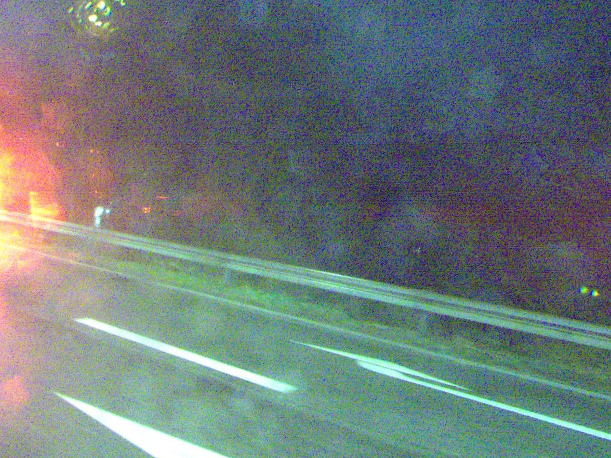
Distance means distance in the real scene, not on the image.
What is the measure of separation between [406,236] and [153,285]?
18.5m

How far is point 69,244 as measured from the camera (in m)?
13.6

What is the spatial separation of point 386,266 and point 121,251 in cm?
1789

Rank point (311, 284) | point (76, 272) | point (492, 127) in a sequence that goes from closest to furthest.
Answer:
1. point (311, 284)
2. point (76, 272)
3. point (492, 127)

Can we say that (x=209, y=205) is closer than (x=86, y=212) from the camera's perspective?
Yes

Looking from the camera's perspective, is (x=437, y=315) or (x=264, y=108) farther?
(x=264, y=108)

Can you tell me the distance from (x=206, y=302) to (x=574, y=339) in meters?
6.00

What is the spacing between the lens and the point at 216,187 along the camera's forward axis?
724 inches

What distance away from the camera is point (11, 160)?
2081 cm

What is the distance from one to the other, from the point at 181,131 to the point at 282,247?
6.71 m

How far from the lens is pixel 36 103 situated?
1859cm

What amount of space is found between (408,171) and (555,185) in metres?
15.6

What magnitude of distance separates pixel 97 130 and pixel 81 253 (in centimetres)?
901

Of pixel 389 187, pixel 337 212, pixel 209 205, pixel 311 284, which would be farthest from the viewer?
pixel 389 187

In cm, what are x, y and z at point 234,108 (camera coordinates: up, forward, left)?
(348, 1523, 214)

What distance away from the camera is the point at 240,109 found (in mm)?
15125

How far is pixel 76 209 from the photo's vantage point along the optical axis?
1805cm

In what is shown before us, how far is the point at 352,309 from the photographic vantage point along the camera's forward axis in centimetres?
1051

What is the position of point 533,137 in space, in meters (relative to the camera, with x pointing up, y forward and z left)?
(2.33, 13.86, -6.00)

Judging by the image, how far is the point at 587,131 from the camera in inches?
491

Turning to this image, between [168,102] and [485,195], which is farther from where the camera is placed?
[168,102]

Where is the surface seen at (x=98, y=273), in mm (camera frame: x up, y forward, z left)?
(-928, 10814, 4458)

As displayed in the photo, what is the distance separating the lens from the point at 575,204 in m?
14.7
